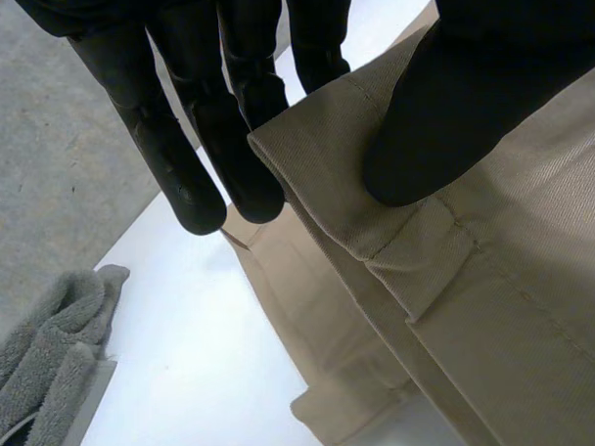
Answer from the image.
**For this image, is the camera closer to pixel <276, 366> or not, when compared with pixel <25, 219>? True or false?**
True

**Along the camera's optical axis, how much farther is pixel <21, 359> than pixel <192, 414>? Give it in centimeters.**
Around 9.0cm

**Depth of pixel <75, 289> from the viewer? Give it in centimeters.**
Around 40.5cm

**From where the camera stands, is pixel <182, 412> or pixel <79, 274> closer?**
Pixel <182, 412>

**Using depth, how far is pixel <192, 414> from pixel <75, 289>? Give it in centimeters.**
Around 23.0cm

